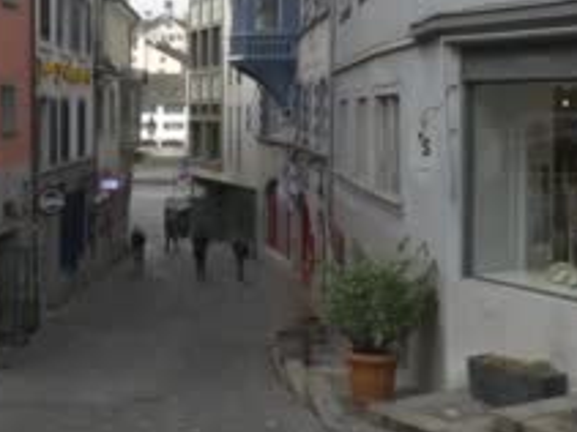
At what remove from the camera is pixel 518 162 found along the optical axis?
38.6 feet

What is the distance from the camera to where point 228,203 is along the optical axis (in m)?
52.1

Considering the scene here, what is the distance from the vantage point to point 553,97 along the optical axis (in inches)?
435

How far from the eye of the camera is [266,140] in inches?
1554

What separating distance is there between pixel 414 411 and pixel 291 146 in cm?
2218

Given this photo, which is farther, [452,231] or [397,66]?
[397,66]

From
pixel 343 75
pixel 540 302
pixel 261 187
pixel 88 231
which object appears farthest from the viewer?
pixel 261 187

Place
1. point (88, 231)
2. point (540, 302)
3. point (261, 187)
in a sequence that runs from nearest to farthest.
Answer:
point (540, 302) → point (88, 231) → point (261, 187)

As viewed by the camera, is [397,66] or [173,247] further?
[173,247]

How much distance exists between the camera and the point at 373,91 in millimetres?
16887

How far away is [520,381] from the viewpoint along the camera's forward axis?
1027 cm

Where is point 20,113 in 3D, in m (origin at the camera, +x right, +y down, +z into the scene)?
(-6.05, -2.31, 26.14)

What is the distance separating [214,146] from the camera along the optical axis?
5423 cm

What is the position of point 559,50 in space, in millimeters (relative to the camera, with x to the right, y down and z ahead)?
(2385, -1474, 10650)

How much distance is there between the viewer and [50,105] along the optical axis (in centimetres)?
2982

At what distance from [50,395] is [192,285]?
76.3 feet

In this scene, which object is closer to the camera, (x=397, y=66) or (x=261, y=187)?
(x=397, y=66)

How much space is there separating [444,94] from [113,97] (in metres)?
33.5

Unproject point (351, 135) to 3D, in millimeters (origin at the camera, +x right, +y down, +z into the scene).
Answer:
(1041, -1363, 19952)

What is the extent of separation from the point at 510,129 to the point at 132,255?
34418mm

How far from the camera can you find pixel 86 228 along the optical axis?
35870mm

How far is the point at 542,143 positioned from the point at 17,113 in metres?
16.8

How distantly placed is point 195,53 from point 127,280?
62.1 ft
